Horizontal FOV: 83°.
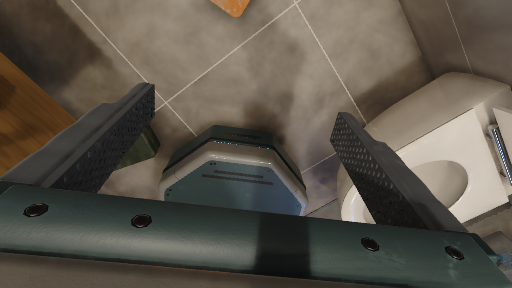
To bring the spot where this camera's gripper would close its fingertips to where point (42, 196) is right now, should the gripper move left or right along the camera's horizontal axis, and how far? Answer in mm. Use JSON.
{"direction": "left", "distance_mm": 47}

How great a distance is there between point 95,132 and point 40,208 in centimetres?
6.3

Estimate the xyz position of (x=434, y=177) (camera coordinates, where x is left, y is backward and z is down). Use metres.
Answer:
(-0.606, -0.981, 0.114)

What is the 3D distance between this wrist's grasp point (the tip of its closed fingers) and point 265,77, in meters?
0.918

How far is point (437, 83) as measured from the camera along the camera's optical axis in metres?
0.928

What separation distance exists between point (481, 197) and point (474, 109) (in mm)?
298

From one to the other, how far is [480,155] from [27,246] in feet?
3.199

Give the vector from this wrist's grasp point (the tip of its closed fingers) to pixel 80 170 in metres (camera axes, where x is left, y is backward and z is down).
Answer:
(0.060, 0.098, 0.032)

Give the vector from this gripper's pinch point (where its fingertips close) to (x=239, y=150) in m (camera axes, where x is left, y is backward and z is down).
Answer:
(0.050, -0.781, 0.044)

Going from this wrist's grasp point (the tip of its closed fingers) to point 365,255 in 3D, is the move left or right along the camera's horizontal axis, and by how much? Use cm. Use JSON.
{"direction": "right", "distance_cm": 3.4}

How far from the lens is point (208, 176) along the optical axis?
3.228ft

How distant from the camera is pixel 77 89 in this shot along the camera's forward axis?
43.13 inches

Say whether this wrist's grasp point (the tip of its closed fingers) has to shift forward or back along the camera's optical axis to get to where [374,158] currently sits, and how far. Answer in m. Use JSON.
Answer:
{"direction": "back", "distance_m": 0.058}

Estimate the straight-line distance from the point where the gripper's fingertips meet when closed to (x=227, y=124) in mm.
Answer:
981

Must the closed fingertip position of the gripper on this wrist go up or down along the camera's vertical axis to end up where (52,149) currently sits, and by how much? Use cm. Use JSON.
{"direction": "down", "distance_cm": 2.4}

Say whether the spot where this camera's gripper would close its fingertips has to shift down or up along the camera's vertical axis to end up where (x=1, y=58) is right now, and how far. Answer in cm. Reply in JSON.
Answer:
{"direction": "up", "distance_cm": 10.7}

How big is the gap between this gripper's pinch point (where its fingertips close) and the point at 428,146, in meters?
0.725

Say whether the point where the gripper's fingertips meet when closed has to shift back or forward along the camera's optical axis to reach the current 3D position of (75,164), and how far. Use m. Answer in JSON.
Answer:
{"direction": "back", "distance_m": 0.102}

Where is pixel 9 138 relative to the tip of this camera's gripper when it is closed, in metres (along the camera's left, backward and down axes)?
(0.315, -0.170, 0.014)

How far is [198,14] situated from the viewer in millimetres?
987
